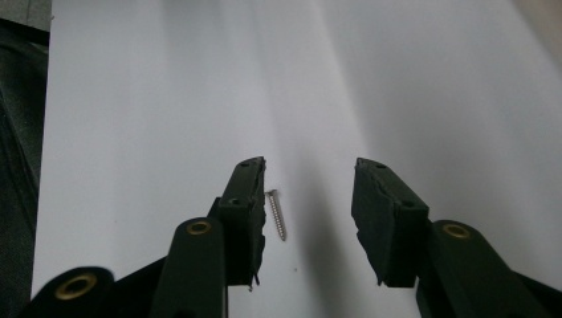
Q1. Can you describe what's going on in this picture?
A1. Two dark gripper fingers reach in over a plain white surface, where a small metal screw is lying. The surface is otherwise mostly bare, with soft shadows across it and some dark fabric visible along the left edge.

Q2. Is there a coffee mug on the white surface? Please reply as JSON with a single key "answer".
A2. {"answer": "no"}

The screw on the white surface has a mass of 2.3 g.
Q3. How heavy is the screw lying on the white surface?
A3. 2.3 g

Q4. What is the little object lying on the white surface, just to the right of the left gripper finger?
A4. It is a small metal screw.

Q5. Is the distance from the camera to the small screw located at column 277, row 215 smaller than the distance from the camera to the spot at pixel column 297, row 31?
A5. yep

